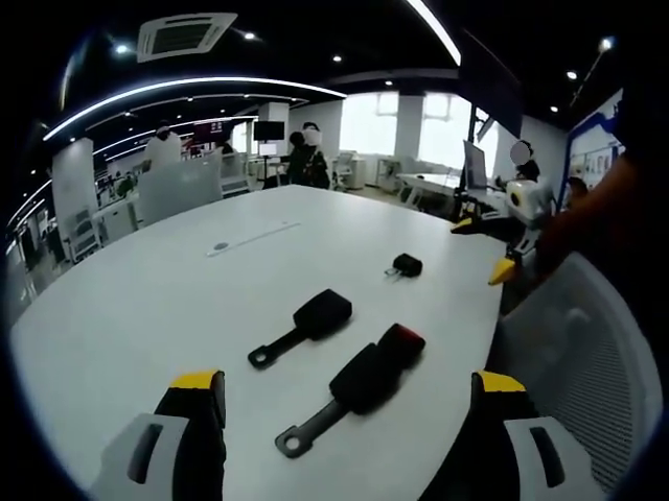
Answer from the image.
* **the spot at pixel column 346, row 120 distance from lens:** 456 cm
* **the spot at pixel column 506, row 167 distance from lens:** 283 cm
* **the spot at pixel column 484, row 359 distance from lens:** 25 cm
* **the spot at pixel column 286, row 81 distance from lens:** 361 cm
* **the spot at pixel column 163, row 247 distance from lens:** 50 cm
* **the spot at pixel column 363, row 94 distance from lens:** 400 cm
